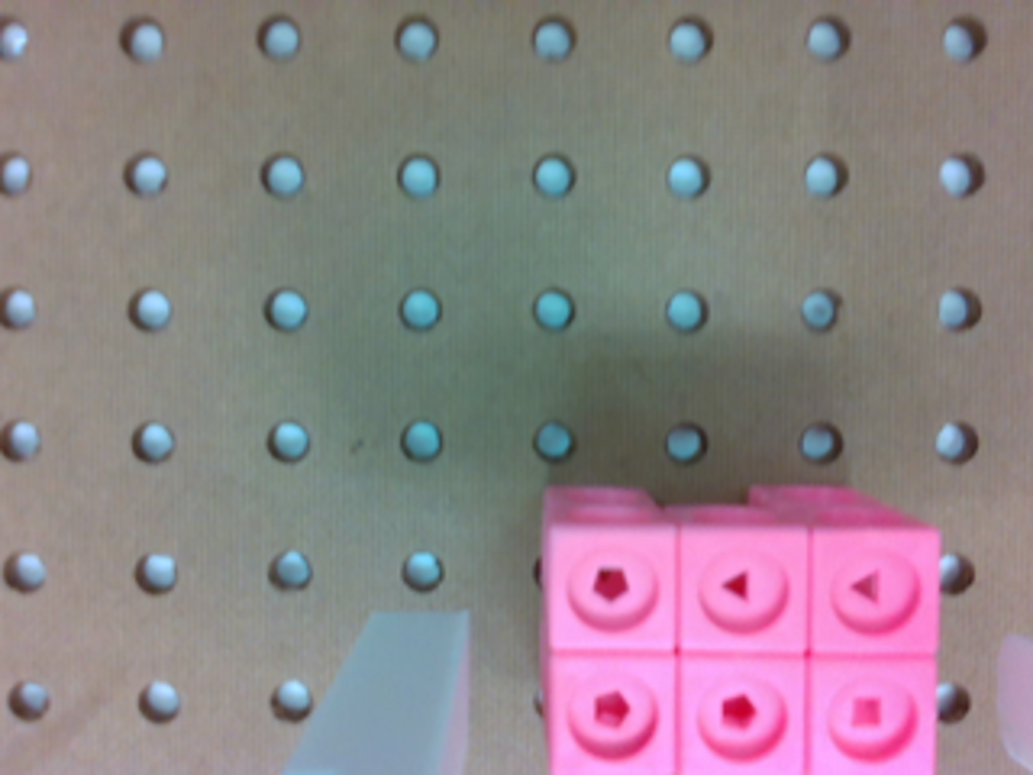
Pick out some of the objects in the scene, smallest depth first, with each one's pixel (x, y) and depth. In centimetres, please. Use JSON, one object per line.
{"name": "pink plastic block", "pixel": [873, 569], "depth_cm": 15.2}
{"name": "pink plastic block", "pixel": [744, 579], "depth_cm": 15.2}
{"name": "pink plastic block", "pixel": [866, 715], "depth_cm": 15.5}
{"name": "pink plastic block", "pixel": [608, 569], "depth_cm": 15.5}
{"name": "pink plastic block", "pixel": [737, 715], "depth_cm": 15.8}
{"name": "pink plastic block", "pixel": [605, 715], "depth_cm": 15.8}

